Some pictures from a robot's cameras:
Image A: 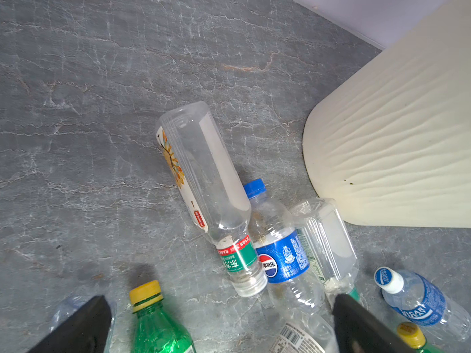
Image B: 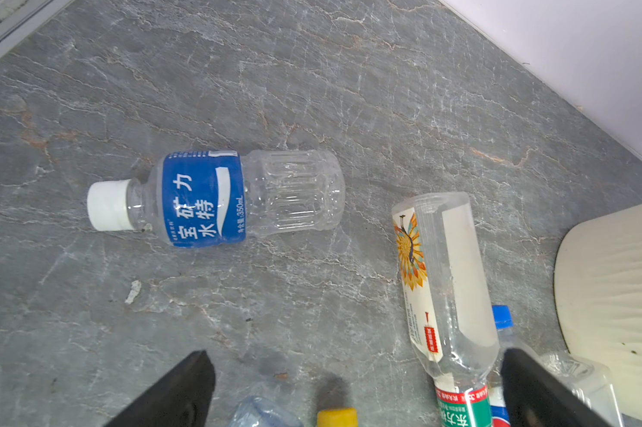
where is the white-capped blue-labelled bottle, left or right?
left
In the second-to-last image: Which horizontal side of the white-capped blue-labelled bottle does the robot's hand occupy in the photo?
left
